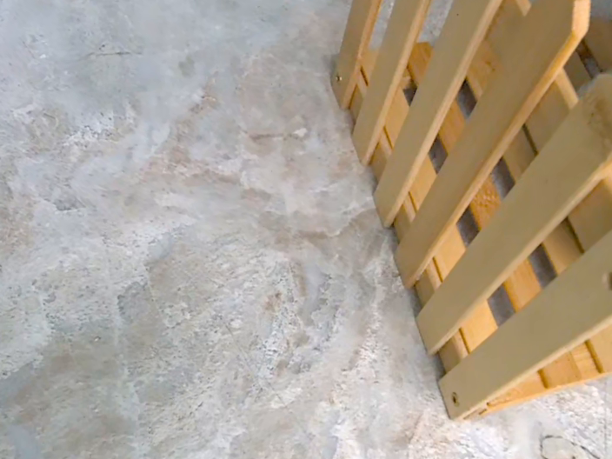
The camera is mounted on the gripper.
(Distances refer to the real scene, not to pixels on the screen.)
Operator: Tell me how far it is between the spot at pixel (226, 13) and the spot at pixel (257, 32).
Robot: Just about 2.4 cm.
Operator: Need to know the nearer one: the spot at pixel (296, 165) or the spot at pixel (583, 199).
Robot: The closer one is the spot at pixel (583, 199).
Operator: I'm checking: the spot at pixel (106, 314) further than 60 cm from the camera?
Robot: no
Operator: Is it more than 80 cm from the camera to the spot at pixel (257, 32)?
Robot: no
Operator: The spot at pixel (189, 129) is how far from the camera?
Robot: Looks like 35.1 cm.
Operator: What depth would a depth sensor at the camera report for the spot at pixel (226, 13)?
Robot: It's roughly 39.8 cm from the lens.
Operator: Estimate depth: the spot at pixel (378, 104).
Robot: Roughly 32.0 cm.
